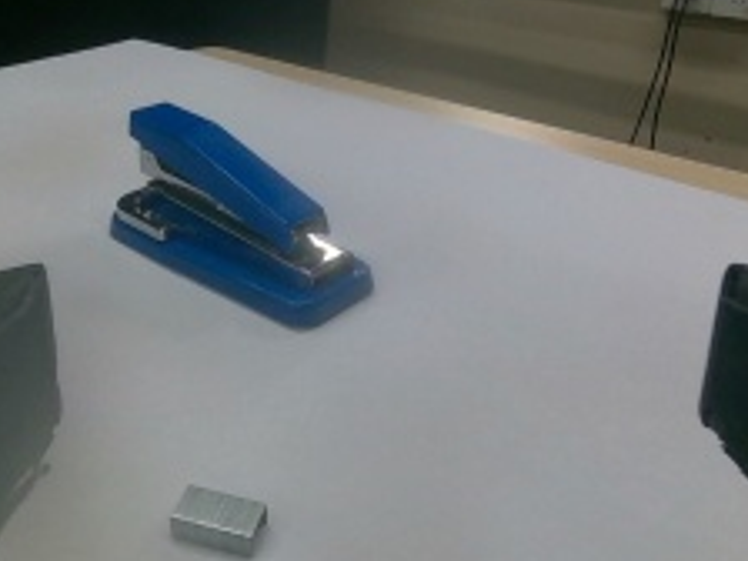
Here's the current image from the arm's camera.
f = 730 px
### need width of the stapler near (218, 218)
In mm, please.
59 millimetres

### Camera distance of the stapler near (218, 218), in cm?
32.2 centimetres

